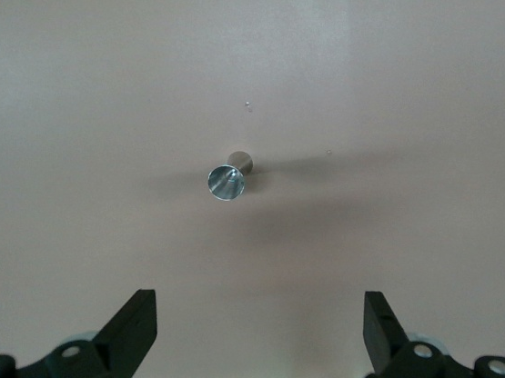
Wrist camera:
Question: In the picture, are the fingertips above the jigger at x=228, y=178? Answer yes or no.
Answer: No.

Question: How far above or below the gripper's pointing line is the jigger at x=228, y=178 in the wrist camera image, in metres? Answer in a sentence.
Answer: In the wrist camera image, the vertical offset of the jigger at x=228, y=178 from the gripper's pointing line is 0.017 m up.

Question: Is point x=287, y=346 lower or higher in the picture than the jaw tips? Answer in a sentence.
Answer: In the picture, point x=287, y=346 appears lower than the jaw tips.

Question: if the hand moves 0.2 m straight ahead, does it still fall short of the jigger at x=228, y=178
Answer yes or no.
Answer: yes

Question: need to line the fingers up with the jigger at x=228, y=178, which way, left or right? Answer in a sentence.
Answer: With the gripper as reference, the jigger at x=228, y=178 sits to the left.

